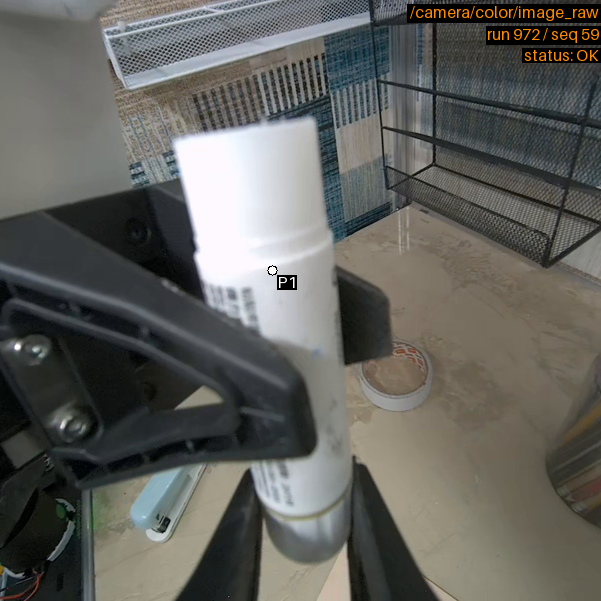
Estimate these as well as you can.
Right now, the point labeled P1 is 6.8cm from the gripper tips.
